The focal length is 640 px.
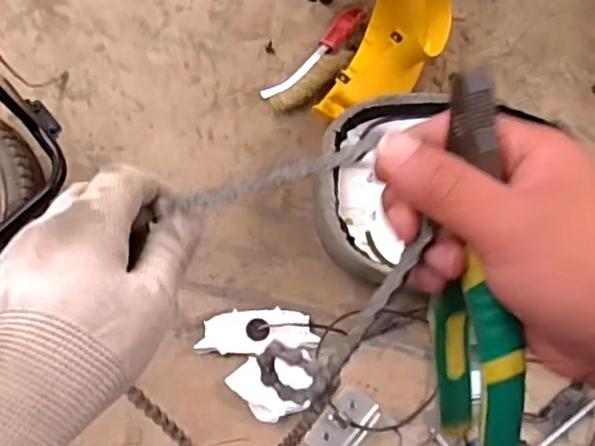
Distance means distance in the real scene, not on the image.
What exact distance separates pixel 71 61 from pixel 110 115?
13.1 centimetres

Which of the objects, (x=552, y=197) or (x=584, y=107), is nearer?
(x=552, y=197)

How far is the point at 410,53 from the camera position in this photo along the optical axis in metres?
0.899

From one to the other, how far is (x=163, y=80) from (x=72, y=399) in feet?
2.721

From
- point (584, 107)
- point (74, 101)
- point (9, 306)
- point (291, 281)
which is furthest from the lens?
point (584, 107)

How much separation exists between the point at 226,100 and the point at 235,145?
7.7 cm

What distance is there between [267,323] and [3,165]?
0.416 metres

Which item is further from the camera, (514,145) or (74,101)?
(74,101)

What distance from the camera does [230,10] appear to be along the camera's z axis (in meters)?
1.093

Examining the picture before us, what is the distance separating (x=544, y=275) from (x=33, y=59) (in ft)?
3.197

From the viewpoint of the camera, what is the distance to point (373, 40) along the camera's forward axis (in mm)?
1067

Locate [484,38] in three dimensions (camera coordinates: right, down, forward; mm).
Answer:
(323, -317, 1127)

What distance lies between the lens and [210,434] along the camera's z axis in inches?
31.33

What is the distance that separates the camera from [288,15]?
43.11 inches

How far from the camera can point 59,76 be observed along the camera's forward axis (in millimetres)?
1007

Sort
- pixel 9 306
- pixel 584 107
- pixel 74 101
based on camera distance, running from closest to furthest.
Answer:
pixel 9 306 → pixel 74 101 → pixel 584 107

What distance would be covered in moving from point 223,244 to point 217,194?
59.0 centimetres

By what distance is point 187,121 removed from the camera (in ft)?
3.221

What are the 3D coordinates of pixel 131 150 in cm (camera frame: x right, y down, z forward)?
(-24.6, -10.8, 95.0)

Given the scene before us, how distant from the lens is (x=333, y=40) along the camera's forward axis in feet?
3.501

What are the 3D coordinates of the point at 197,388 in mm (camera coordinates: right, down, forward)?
(-127, 209, 808)

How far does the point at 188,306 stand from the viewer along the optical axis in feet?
2.794

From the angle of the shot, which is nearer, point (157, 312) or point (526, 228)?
point (526, 228)
